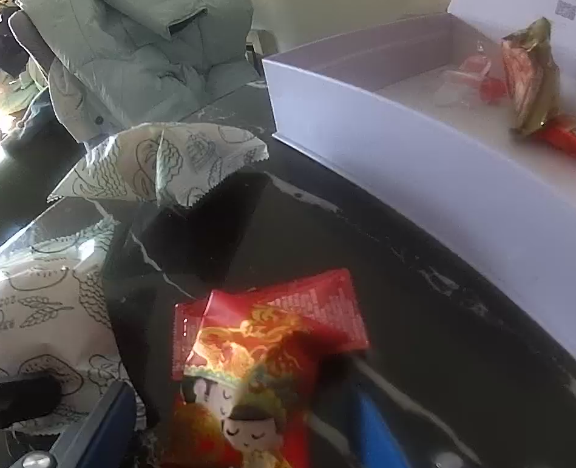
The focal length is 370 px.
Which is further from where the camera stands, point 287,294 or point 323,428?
point 287,294

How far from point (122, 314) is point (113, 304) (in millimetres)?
10

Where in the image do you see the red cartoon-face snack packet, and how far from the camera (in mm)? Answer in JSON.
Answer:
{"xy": [245, 397], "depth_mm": 107}

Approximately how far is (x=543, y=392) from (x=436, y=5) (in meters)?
0.614

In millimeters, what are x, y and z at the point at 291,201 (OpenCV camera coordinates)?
(2, -18, 206)

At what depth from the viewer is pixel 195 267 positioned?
18.1 cm

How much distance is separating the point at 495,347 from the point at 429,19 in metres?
0.284

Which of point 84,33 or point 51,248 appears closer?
point 51,248

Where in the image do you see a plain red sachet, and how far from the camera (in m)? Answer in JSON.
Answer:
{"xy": [324, 306], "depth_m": 0.145}

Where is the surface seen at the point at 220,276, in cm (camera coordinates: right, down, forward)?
(-3.2, 2.0, 17.4)

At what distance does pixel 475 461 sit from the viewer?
10.0 centimetres

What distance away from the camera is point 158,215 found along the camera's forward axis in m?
0.216

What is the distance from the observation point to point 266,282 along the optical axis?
168 mm

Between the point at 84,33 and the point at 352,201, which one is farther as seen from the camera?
the point at 84,33

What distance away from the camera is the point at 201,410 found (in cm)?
10.9

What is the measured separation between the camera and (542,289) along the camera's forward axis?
0.125 meters

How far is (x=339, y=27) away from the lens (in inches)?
26.92

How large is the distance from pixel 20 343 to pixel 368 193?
0.597 feet

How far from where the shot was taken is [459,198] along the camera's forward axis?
0.484ft
